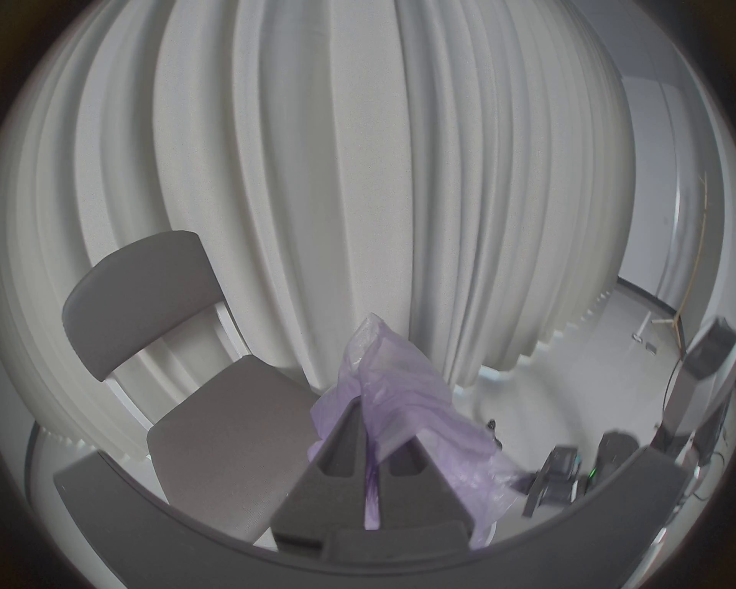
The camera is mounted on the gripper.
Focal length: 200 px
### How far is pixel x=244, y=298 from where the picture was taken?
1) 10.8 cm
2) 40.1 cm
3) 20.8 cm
2

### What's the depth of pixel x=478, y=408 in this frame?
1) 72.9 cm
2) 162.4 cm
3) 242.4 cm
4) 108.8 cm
1

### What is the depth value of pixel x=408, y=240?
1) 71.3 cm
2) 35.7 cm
2

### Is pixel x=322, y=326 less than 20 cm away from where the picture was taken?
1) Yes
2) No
2

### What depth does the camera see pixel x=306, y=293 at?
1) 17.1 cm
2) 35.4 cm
2

